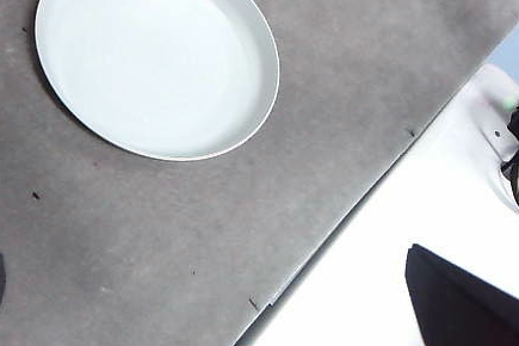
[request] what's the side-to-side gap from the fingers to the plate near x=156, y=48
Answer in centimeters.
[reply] From here, 4.0 centimeters left.
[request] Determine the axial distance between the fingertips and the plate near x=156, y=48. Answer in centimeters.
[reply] 30.7 centimeters ahead.
